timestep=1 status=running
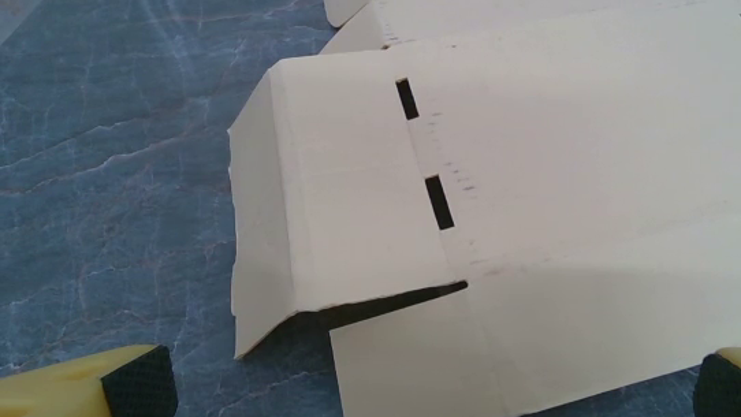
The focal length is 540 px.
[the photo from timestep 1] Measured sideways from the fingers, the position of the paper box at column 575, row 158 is 4.5 centimetres right.
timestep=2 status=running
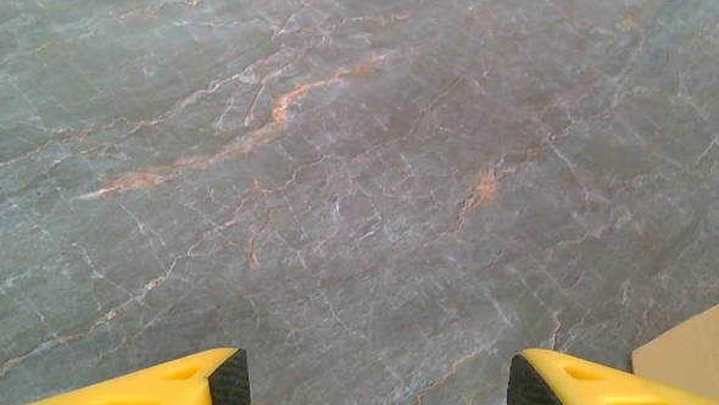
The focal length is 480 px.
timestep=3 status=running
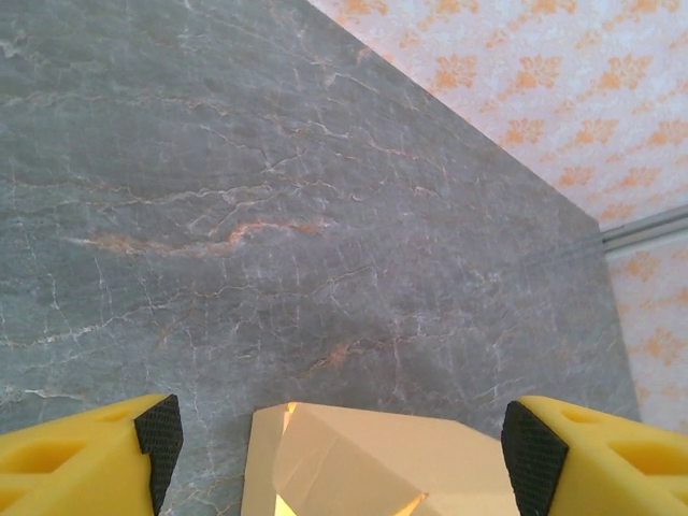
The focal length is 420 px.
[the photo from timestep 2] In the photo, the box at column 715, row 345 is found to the right of the gripper.
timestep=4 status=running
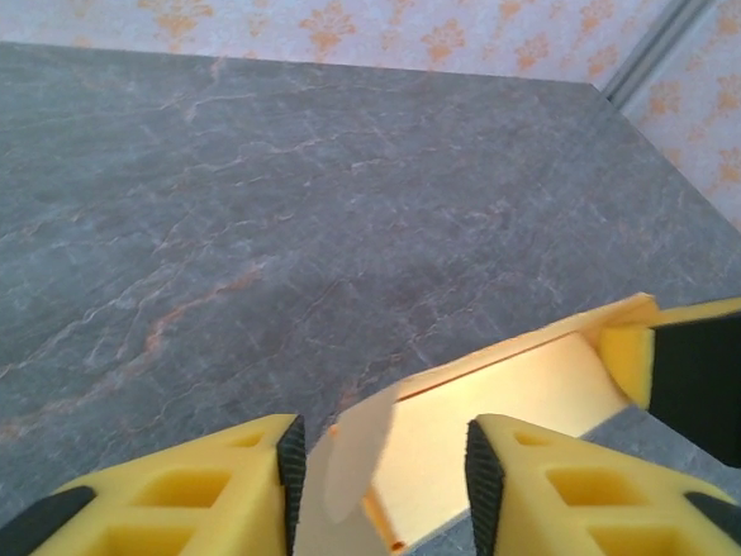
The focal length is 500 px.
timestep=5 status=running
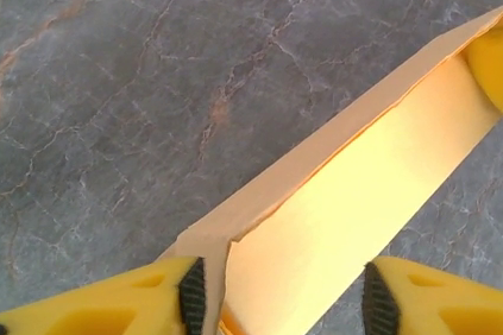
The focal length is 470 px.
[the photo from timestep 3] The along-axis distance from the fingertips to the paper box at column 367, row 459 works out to 5.3 centimetres.
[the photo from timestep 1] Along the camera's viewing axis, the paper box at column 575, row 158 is 17.8 centimetres out.
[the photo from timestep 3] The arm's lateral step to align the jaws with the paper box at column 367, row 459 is 1.0 centimetres right.
